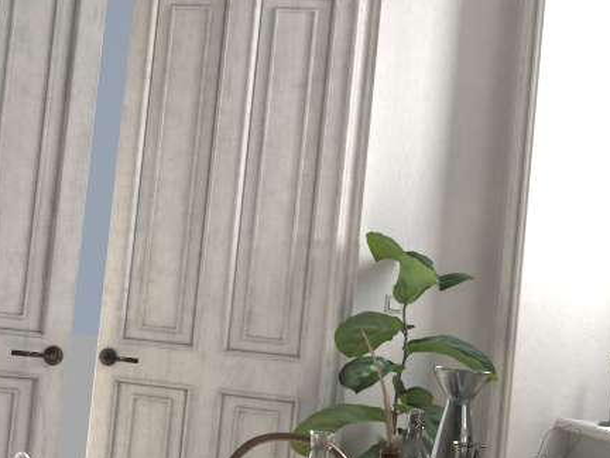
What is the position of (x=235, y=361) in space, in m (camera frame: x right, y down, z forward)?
(-0.31, 0.58, 5.47)

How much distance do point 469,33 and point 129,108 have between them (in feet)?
5.13

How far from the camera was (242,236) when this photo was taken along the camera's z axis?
554 centimetres

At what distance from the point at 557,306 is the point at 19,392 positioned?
7.41 ft

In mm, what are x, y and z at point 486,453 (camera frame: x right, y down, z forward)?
(750, 927, 5205)

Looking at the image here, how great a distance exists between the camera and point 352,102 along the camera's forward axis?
545 cm

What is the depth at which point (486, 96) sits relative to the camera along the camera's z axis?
5.56 metres

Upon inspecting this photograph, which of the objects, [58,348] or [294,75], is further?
[294,75]

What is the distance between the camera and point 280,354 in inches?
214

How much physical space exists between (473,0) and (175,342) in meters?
2.01

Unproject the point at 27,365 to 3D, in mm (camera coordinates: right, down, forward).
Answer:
(-1158, 569, 5178)

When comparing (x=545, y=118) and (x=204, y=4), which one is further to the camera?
(x=204, y=4)

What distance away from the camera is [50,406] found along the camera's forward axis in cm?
518

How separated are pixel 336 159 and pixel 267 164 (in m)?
0.32

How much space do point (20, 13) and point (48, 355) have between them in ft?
4.76

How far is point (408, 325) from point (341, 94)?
1082mm

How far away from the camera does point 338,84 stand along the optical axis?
5.48 metres

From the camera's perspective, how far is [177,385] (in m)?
5.51

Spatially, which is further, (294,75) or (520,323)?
(294,75)

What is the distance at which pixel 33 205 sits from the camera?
17.2ft

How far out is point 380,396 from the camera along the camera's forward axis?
5.40m
